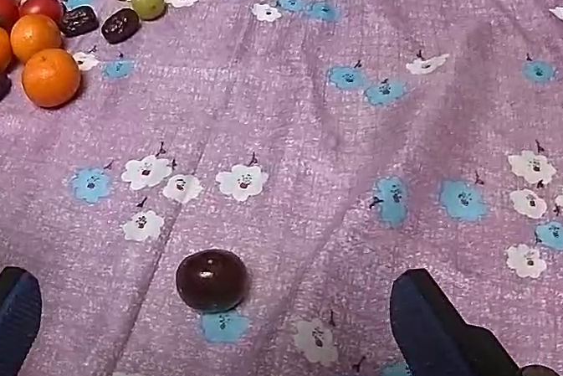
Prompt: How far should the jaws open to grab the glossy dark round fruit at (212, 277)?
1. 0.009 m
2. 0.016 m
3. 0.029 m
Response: 3. 0.029 m

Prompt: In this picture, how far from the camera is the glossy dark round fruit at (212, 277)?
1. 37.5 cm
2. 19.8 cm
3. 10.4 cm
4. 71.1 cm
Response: 2. 19.8 cm

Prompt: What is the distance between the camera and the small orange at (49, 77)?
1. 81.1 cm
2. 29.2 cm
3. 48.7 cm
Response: 2. 29.2 cm

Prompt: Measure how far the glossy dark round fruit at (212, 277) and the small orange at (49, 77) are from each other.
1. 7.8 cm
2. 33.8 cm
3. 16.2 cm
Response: 3. 16.2 cm

